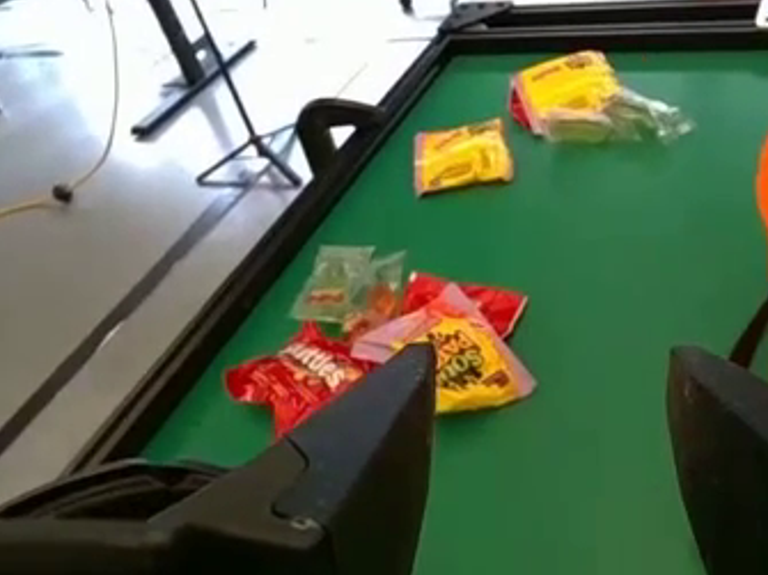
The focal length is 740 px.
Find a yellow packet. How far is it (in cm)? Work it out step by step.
Pixel: (461, 154)
Endpoints: (416, 164), (507, 149)
Span in the image = sqrt((507 - 416)^2 + (164 - 149)^2) = 92 px
Actual span: about 7.0 cm
Depth = focal length * actual span / span in the image = 740 * 7.0 / 92 = 56.3 cm
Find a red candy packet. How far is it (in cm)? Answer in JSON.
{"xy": [287, 381], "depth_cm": 40.5}
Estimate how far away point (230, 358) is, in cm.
45.5
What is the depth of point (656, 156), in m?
0.527
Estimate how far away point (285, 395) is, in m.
0.398
